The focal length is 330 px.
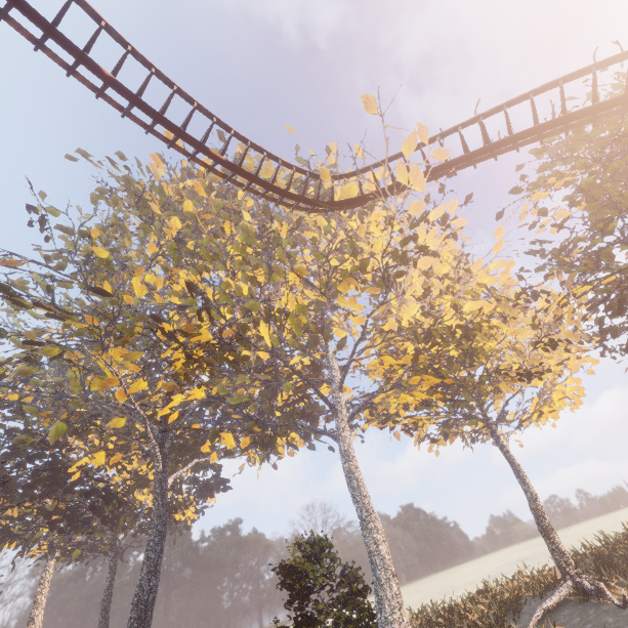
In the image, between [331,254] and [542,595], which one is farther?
[331,254]

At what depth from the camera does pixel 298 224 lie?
21.6 m

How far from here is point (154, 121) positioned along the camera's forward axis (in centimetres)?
1295

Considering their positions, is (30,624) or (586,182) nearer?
(586,182)

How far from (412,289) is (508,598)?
1768cm

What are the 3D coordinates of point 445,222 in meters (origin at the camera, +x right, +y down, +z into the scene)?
(7.62, -5.30, 18.94)

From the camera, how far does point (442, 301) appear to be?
19383 mm

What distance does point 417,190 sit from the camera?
52.5 feet

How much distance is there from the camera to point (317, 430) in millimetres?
19825

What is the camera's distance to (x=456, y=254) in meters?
25.4

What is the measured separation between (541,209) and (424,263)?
6849 mm

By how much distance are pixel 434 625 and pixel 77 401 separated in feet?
77.9

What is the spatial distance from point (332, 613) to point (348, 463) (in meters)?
6.09

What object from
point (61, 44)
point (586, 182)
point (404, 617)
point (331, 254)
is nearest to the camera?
point (61, 44)

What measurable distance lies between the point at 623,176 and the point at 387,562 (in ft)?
78.2

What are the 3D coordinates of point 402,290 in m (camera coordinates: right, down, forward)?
(6.08, -1.64, 22.54)

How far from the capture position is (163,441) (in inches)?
901

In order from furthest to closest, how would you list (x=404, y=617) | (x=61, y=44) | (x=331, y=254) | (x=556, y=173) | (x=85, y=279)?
(x=331, y=254) → (x=85, y=279) → (x=556, y=173) → (x=404, y=617) → (x=61, y=44)

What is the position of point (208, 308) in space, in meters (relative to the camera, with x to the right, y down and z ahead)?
(-5.79, -0.29, 18.06)

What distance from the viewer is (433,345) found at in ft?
58.7

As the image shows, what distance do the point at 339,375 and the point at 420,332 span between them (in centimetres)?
600

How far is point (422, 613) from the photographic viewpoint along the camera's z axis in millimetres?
19997

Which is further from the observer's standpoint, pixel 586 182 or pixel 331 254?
pixel 331 254
